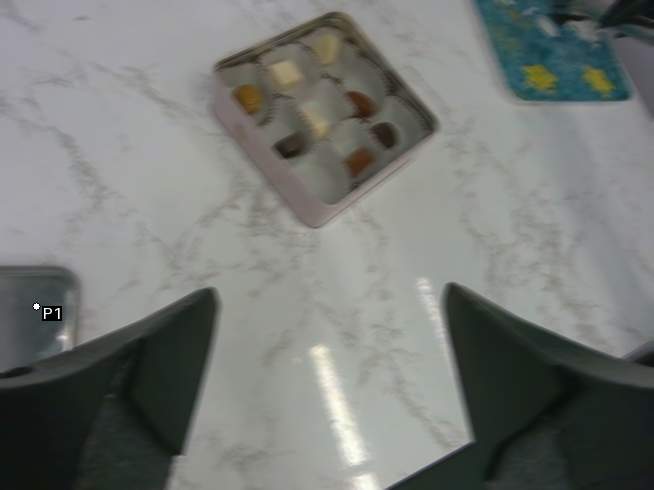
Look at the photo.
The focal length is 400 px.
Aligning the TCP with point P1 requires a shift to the left.
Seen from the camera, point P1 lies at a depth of 31.8cm.
